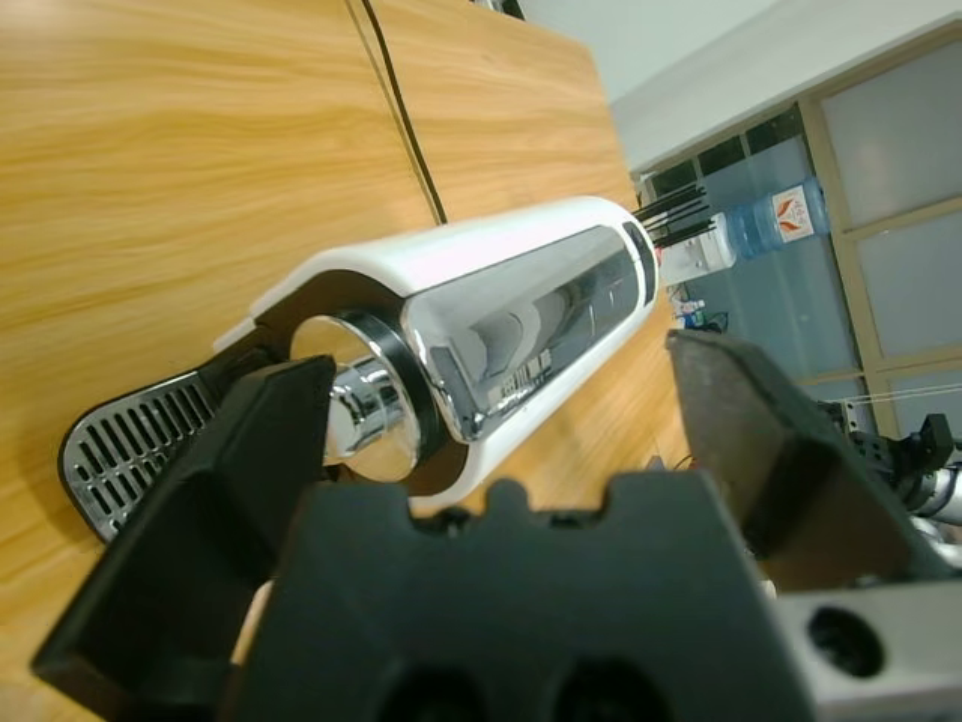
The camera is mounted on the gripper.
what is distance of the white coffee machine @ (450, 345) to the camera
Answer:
14.3 centimetres
